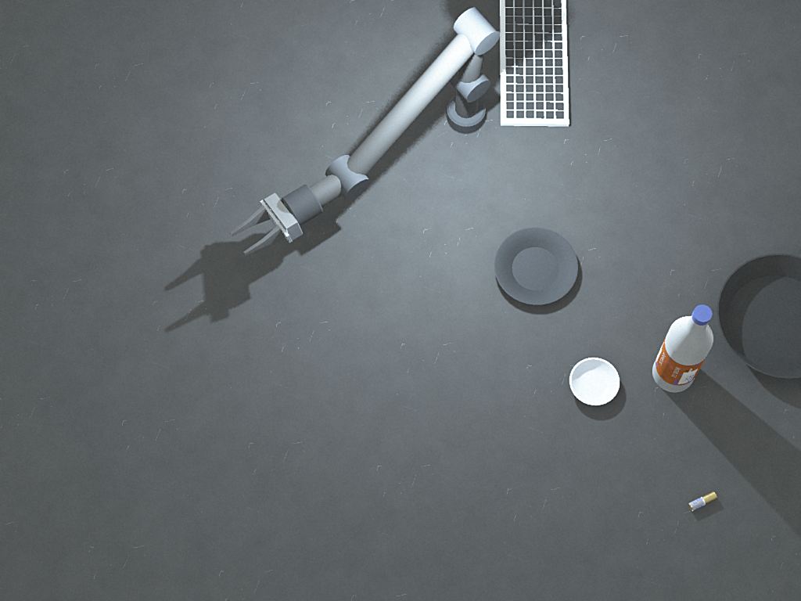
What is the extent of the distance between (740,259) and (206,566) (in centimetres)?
112.1

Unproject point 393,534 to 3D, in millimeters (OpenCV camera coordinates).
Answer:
(-13, 407, 2640)

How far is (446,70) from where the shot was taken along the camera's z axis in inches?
104.59

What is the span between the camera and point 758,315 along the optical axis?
2.77m

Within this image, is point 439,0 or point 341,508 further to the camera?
point 439,0

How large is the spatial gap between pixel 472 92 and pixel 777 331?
0.71m

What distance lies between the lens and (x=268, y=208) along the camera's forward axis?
8.969ft

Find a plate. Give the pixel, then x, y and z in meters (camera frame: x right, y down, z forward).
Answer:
(536,266), at (0.251, -0.063, 2.815)

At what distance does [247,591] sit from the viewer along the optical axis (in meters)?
2.61

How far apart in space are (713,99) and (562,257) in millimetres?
454

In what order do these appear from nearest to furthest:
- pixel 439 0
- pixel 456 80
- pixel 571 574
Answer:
pixel 571 574
pixel 456 80
pixel 439 0

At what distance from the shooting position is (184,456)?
269.4 cm

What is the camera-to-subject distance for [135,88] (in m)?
2.96

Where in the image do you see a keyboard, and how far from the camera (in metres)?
(533, 62), 2.958 metres

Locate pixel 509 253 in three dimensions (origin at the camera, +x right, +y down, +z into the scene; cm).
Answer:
(20.2, -8.6, 281.8)

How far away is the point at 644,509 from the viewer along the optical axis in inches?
104.41

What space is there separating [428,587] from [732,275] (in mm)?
788

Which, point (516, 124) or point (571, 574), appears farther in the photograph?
point (516, 124)

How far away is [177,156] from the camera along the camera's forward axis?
2908 mm
